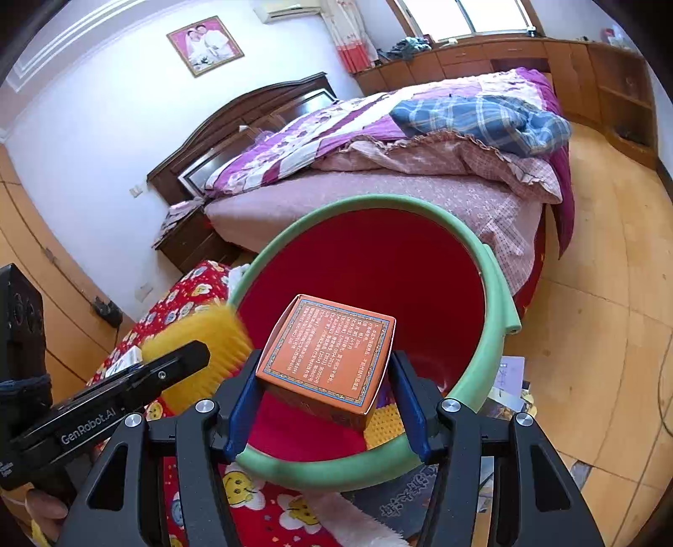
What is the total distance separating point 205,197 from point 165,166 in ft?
1.613

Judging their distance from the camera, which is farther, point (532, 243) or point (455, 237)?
point (532, 243)

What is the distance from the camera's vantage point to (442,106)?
417 millimetres

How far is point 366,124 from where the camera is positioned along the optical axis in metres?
0.980

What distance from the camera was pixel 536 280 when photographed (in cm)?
51.4

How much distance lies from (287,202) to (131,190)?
165.2 centimetres

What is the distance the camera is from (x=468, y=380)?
10.0cm

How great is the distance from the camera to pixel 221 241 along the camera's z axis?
177.7 cm

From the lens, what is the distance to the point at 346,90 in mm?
2443

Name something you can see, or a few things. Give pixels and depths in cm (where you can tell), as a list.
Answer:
- yellow foam net (223, 339)
- orange box (328, 358): 9.8 cm

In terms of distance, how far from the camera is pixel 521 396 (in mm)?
270

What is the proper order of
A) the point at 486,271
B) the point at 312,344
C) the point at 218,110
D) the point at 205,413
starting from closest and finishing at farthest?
the point at 205,413 → the point at 312,344 → the point at 486,271 → the point at 218,110

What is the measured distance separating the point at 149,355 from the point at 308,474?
0.436 ft

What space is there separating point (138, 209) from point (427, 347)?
219.6 cm

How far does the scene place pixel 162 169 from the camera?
5.261 feet

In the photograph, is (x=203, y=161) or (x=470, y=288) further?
(x=203, y=161)

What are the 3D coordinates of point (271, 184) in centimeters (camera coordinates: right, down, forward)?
(-27.5, -47.5, 110.9)

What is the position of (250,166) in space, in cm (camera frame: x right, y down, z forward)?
(-52.7, -79.4, 151.4)
